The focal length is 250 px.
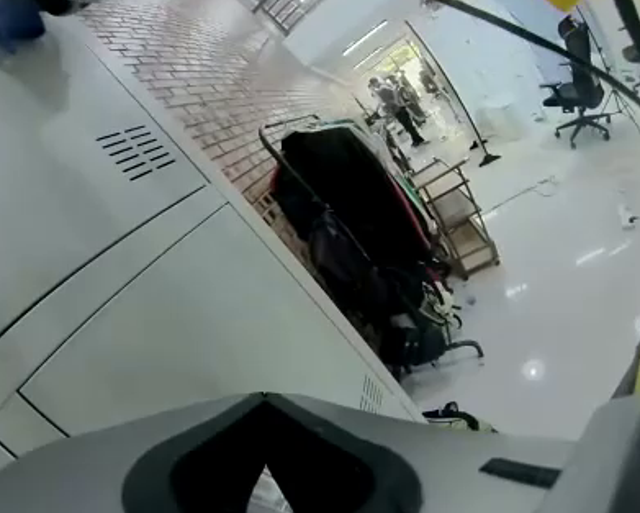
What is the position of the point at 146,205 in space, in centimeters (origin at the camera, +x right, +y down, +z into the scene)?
(-15.2, -4.7, 18.4)

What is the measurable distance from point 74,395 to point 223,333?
0.410 feet

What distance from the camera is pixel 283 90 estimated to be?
2.155 m

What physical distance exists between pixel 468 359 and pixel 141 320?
1580mm

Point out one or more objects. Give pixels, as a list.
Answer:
- blue cloth [4,7]

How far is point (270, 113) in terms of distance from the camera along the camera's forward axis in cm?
164.0

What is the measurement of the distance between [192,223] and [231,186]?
92 millimetres

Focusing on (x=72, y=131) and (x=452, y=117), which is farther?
(x=452, y=117)

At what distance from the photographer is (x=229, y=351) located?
0.196 meters

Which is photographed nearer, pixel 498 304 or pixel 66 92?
pixel 66 92

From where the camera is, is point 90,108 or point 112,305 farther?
point 90,108

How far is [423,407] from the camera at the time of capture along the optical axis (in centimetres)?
122.5

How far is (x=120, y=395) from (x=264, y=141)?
0.897 meters

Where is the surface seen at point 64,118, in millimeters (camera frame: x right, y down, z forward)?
(-228, -135, 137)

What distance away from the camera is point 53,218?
11.4 cm

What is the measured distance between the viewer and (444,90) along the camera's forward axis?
126.40 inches

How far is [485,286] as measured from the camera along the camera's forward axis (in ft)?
5.142

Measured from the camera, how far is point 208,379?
169 mm
